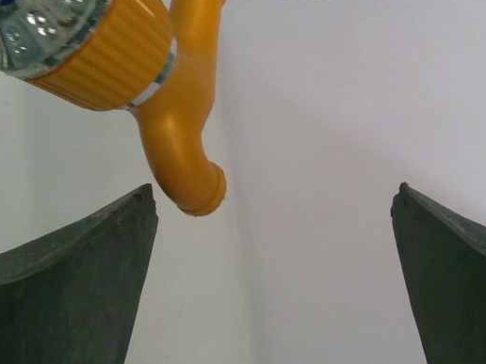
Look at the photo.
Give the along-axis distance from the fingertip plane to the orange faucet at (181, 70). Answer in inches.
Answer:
The orange faucet at (181, 70): 0.7 in.
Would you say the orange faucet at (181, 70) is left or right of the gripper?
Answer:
Confirmed: left.
